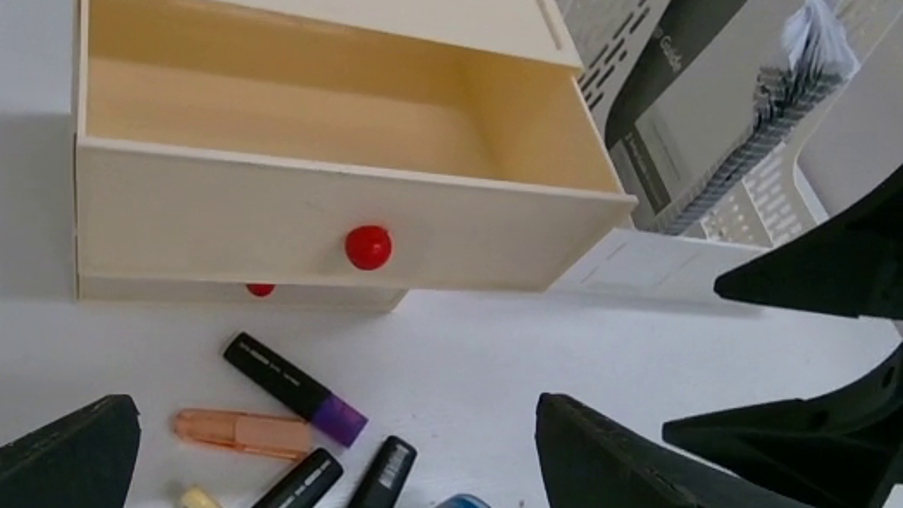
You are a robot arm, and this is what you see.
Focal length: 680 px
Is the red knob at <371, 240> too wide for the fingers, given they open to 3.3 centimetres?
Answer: Nope
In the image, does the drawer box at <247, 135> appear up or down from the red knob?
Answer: Up
